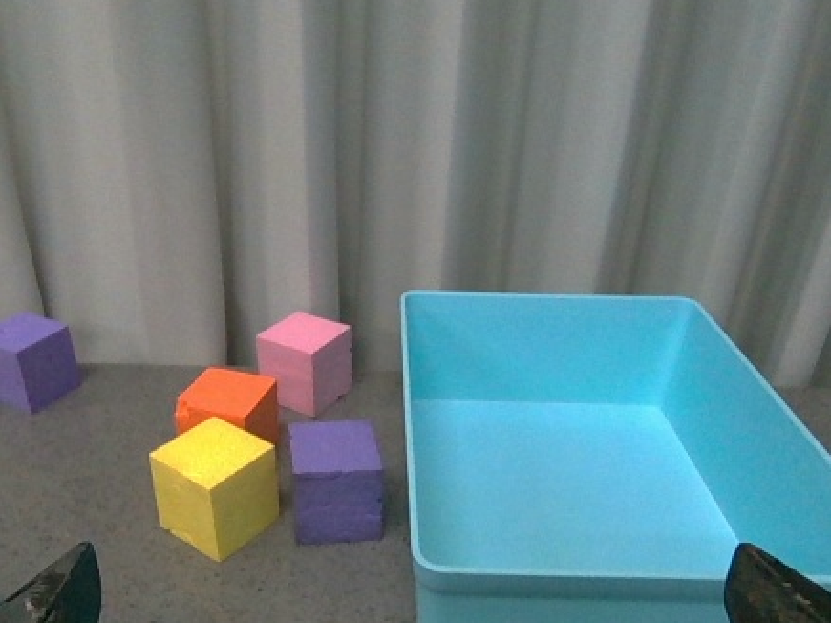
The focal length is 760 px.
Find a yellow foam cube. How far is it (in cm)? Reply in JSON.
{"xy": [213, 474], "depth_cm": 47.5}
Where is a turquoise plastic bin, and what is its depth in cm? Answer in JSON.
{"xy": [598, 446], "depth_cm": 60.8}
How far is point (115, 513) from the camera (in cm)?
54.0
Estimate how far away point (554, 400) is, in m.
0.666
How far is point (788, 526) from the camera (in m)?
0.452
